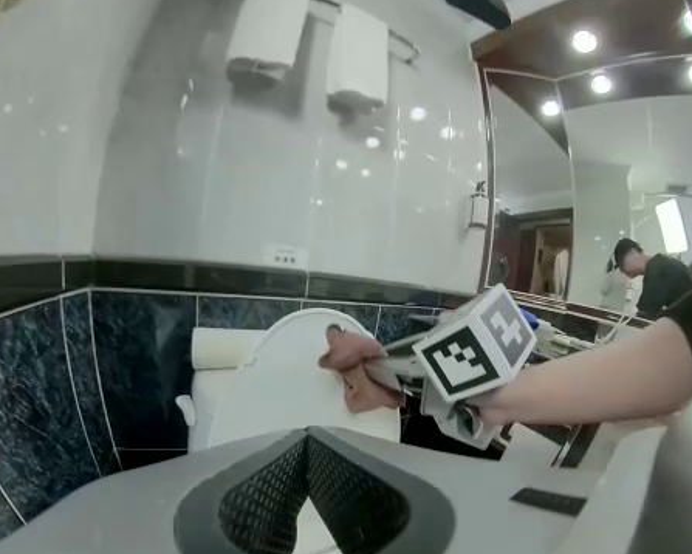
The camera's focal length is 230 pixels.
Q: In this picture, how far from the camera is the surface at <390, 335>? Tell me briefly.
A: Approximately 67.0 centimeters.
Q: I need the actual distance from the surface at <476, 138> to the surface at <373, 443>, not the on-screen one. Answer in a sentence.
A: They're about 108.1 centimeters apart.
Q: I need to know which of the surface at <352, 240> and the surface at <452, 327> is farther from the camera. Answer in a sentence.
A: The surface at <352, 240> is deeper.
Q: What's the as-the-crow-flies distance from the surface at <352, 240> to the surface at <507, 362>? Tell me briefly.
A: About 45.8 centimeters, straight-line.
